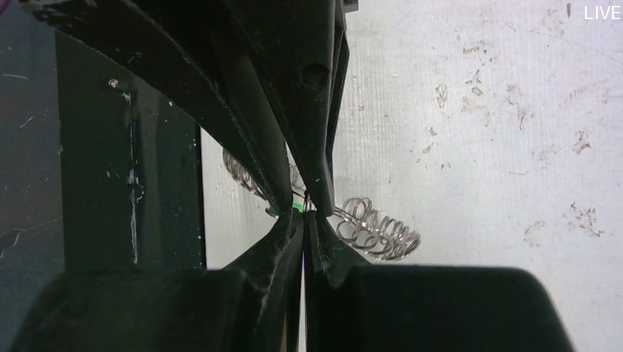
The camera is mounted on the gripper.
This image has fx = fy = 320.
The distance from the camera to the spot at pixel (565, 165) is 0.287 meters.
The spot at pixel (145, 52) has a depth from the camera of 0.074 meters.
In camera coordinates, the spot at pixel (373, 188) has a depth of 0.293 meters.
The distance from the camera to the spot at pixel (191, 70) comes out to 0.081 meters.
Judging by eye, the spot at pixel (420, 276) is 0.034 meters from the camera.
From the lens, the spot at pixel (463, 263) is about 0.290 meters away.
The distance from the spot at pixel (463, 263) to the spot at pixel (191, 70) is 0.290 meters.
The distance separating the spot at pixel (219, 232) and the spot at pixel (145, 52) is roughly 0.244 meters.
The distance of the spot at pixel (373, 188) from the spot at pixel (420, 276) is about 0.264 meters.
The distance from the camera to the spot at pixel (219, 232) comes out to 0.299 meters.
